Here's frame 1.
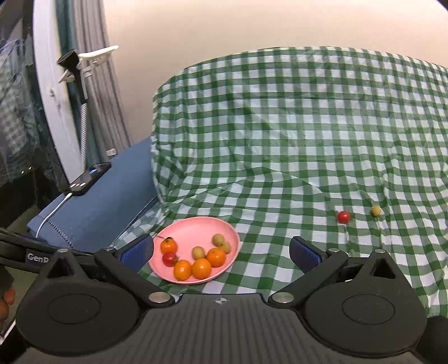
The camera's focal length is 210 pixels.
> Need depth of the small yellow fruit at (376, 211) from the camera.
0.423 meters
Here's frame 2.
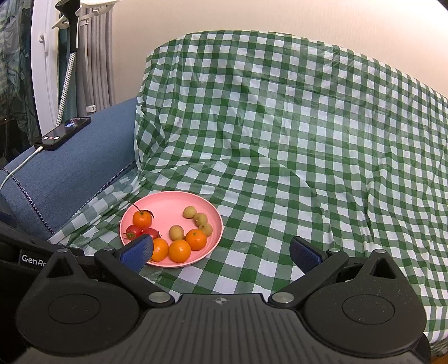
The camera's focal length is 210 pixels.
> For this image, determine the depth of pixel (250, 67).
0.626 meters
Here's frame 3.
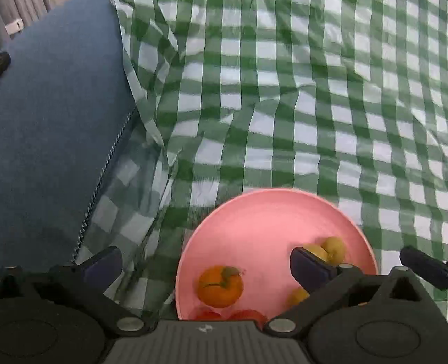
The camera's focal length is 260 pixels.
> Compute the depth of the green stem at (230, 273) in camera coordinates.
0.207 meters
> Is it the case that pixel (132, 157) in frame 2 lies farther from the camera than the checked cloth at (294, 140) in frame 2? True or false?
false
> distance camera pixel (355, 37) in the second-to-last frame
0.544 meters
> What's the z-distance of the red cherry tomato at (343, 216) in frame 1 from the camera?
0.430 meters
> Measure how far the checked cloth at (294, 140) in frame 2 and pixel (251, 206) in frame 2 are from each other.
0.296 meters
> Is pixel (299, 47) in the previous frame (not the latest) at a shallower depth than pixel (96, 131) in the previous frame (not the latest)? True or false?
false
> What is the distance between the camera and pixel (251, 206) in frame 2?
0.480 meters
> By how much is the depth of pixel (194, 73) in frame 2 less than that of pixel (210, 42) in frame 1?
0.112 meters
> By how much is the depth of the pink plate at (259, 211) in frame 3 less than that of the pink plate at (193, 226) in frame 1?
0.243 meters
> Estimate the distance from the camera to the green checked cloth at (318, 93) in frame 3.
0.376 meters
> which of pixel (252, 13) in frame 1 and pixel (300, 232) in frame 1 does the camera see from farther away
pixel (252, 13) in frame 1
